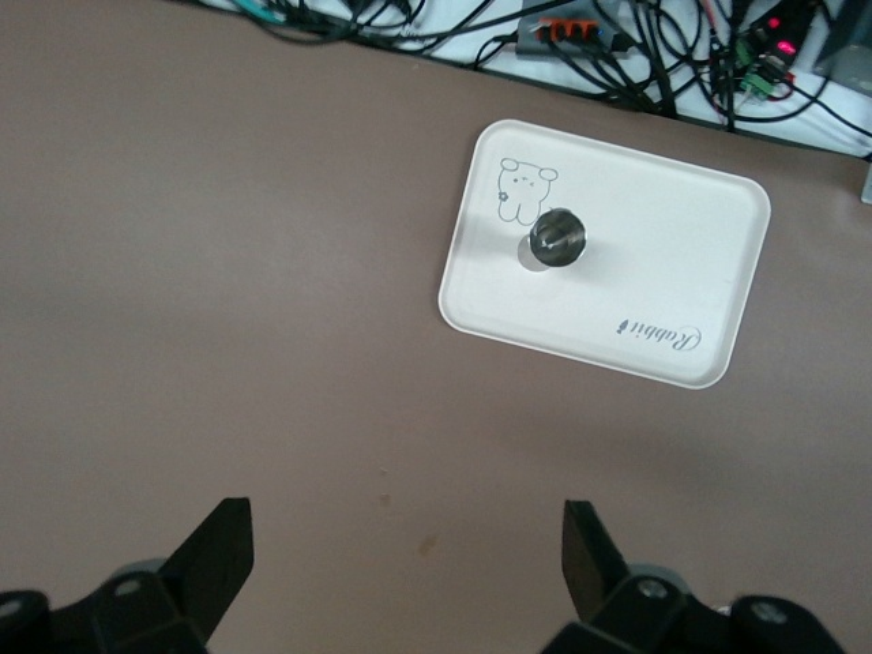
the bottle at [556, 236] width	4.5cm
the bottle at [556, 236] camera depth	43.1cm
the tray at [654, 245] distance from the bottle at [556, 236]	17.0cm
